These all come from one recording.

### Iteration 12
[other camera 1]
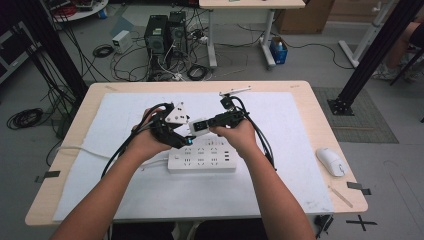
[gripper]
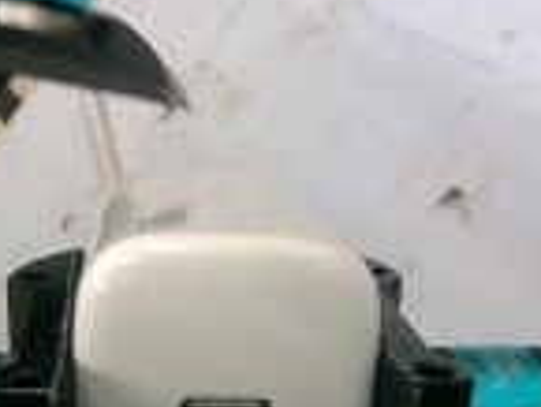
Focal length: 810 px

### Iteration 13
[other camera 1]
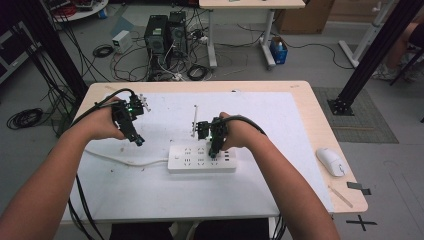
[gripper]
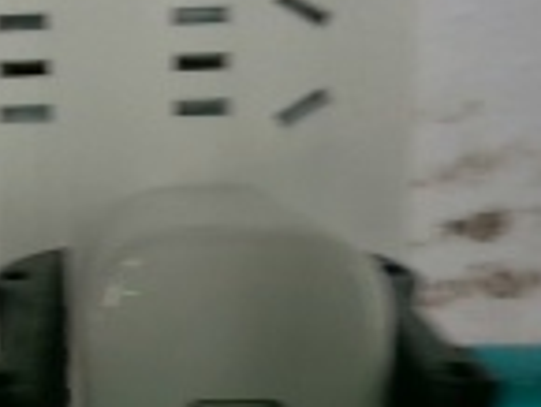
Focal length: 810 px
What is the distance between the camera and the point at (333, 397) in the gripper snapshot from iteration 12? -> I'd say 3.3in.
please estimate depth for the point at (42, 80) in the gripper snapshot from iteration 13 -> Looks like 4.4in.
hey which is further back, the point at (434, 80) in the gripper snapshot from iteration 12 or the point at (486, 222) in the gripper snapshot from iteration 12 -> The point at (434, 80) in the gripper snapshot from iteration 12 is further away.
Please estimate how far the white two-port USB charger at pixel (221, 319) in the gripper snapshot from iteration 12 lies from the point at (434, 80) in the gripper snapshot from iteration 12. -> ~8.8in
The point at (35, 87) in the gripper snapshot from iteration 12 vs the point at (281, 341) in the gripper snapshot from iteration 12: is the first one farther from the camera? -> yes
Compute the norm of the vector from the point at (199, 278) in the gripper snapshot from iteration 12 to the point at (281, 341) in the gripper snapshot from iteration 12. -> About 0.4in, straight-line.
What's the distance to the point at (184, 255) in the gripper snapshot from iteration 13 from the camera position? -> Looks like 3.2in.
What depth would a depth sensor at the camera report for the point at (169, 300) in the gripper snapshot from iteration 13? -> Its depth is about 3.2in.
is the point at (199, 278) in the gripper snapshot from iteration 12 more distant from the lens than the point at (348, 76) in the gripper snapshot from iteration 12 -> no
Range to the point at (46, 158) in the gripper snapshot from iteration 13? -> It's about 4.4in away.
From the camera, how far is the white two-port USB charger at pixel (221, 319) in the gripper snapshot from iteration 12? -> Somewhere near 3.2in.
